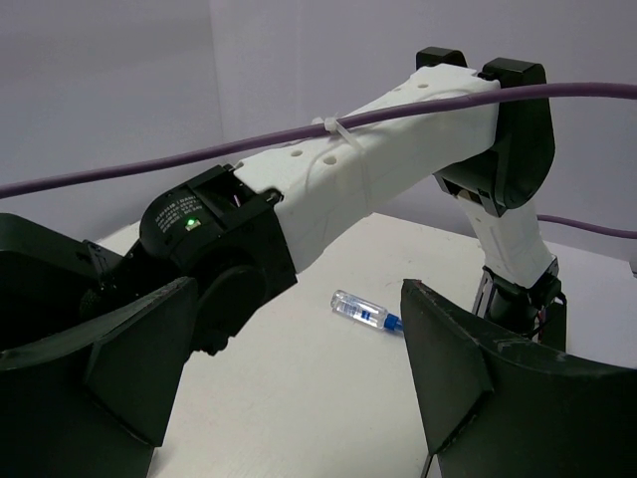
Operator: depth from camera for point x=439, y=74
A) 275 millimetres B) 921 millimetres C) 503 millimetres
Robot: A
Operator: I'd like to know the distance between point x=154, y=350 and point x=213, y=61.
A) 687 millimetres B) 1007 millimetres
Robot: B
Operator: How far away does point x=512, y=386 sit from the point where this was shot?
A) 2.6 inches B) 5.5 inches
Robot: A
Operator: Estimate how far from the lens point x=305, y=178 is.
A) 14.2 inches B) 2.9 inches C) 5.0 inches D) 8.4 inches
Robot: D
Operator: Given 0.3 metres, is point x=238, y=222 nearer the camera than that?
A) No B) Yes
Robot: B
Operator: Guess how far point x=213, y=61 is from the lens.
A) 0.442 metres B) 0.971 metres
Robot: B
